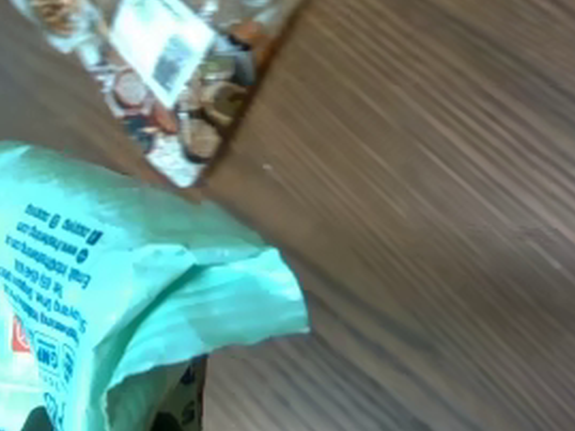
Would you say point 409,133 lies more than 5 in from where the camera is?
yes

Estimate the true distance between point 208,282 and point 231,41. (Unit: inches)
approximately 8.4 in

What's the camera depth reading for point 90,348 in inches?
approximately 3.1 in

